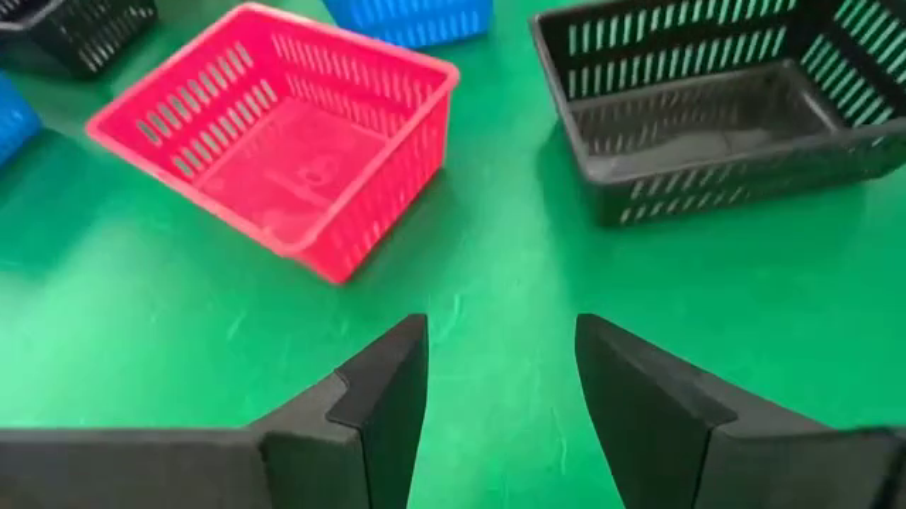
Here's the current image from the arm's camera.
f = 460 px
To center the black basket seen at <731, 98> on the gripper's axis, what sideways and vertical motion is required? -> The gripper should go 13.7 cm to the right and 5.4 cm up.
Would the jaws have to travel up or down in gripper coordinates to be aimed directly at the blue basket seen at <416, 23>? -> In gripper coordinates, the vertical direction toward the blue basket seen at <416, 23> is up.
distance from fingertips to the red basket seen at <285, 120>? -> Estimated at 23.6 cm.
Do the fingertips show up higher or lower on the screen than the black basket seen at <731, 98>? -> In the picture, the fingertips appear lower than the black basket seen at <731, 98>.
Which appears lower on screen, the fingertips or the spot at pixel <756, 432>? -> The spot at pixel <756, 432> is lower in the photo.
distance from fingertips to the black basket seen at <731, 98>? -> Estimated at 22.1 cm.
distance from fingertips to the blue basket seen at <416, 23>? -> Estimated at 24.4 cm.
